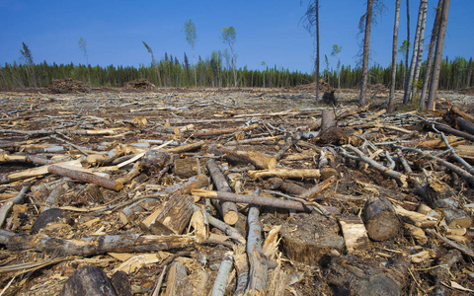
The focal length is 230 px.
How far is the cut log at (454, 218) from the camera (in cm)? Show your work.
Edge pixels: (440, 209), (471, 225)
Real span ≈ 39.5 cm
Span in the image = √((471 − 440)² + (225 − 209)²) = 35 px
Depth = focal length × real span ÷ span in the image = 230 × 39.5 ÷ 35 = 259.6 cm
